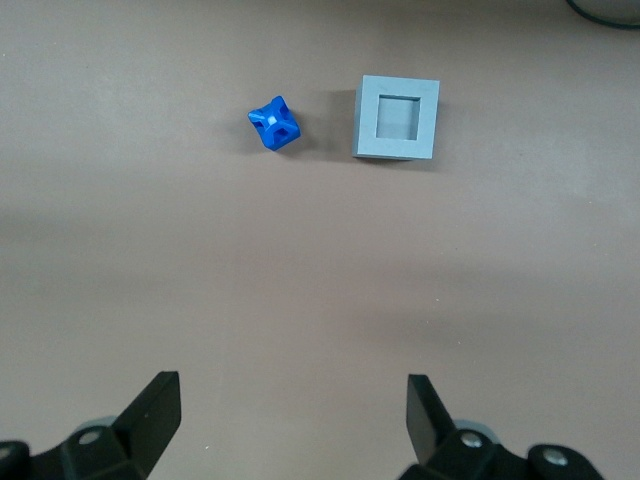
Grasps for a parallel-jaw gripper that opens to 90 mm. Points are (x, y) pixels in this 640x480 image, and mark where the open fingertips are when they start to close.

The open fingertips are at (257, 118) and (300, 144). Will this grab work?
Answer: No

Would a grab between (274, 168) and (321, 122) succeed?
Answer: No

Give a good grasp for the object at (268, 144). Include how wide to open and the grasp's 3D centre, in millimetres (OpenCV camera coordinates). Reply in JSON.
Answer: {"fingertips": [[252, 138], [299, 111]], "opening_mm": 66, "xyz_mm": [-59, -140, 466]}

